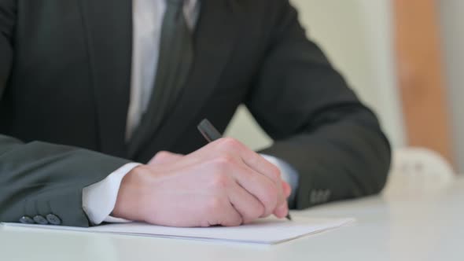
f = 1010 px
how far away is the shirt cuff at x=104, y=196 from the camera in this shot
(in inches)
about 36.9 in
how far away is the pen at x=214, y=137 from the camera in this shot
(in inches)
about 39.6 in
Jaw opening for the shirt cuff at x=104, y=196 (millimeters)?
about 65 mm
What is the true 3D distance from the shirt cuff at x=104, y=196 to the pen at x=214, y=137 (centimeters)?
about 13.3 cm
